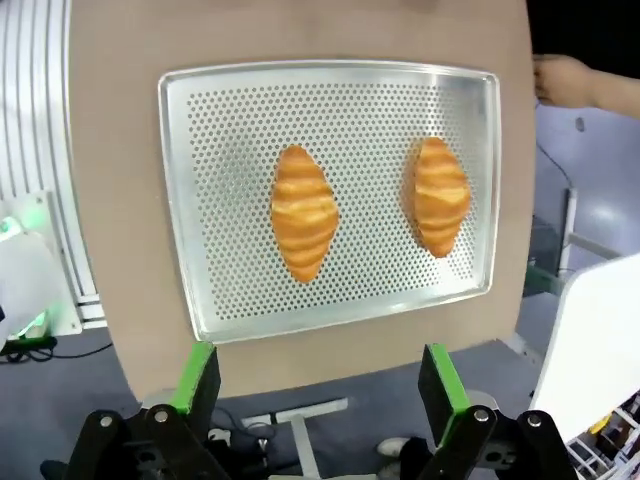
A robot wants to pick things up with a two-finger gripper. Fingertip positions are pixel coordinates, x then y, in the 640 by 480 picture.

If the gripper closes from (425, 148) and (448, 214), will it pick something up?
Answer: No

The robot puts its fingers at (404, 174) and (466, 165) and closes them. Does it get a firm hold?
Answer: Yes

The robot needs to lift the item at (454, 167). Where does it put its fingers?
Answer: [[405, 189], [467, 176]]

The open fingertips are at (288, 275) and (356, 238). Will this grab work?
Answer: No

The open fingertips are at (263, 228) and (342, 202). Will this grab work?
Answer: Yes

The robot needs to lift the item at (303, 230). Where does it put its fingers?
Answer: [[262, 225], [343, 204]]

